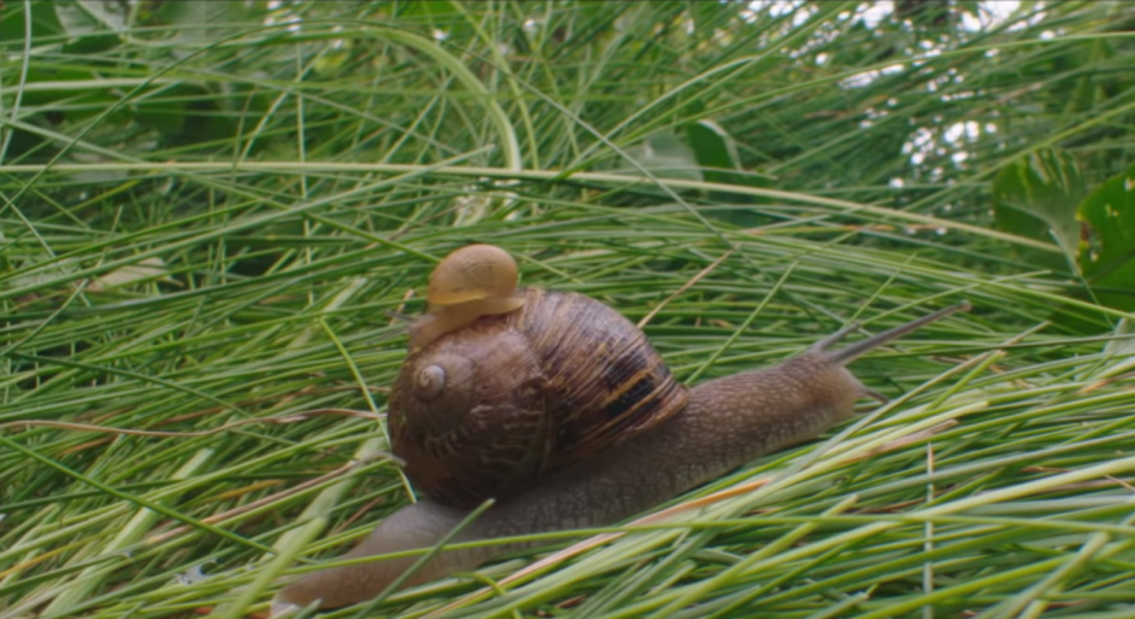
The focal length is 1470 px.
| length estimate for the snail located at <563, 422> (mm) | 82 |
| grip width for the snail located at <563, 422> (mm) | 32 |
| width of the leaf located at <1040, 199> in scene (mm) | 18 |
